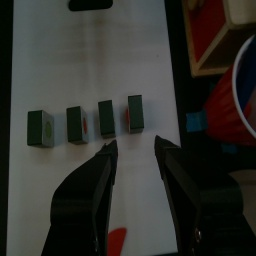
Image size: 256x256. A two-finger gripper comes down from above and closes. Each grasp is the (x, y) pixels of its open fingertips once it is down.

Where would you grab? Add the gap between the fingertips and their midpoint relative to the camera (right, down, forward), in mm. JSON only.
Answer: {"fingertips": [[39, 98], [54, 166]], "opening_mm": 86, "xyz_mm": [-127, 3, 240]}

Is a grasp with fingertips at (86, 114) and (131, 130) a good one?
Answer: No

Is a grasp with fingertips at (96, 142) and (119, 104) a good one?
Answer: Yes

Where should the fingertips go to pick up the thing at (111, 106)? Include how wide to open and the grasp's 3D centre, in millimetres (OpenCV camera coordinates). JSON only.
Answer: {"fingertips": [[94, 124], [122, 120]], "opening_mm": 43, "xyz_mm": [-32, -7, 244]}

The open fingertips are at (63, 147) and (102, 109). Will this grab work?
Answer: No

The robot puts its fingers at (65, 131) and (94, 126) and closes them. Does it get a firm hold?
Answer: Yes

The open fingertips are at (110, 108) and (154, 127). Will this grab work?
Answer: No

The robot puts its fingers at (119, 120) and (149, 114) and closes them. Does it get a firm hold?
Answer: Yes

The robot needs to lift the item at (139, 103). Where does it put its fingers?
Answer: [[121, 119], [148, 116]]

